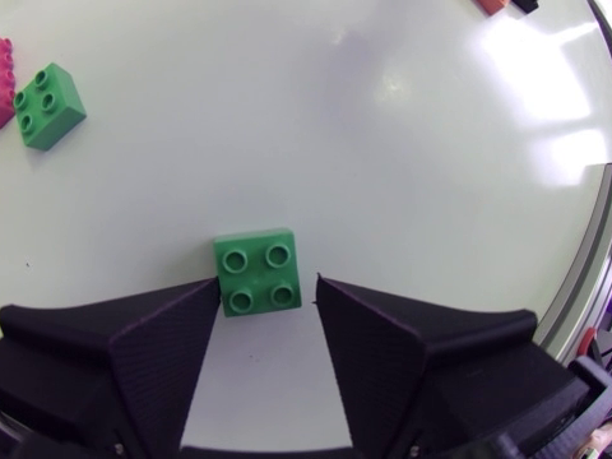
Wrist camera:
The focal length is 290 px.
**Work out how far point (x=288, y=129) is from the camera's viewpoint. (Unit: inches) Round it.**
5in

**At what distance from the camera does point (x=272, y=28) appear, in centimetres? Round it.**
12cm

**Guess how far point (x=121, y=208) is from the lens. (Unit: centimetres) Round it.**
11cm

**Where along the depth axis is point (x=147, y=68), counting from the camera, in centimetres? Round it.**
11cm

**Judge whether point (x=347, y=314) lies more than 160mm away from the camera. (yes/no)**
no

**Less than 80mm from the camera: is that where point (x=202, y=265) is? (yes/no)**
no

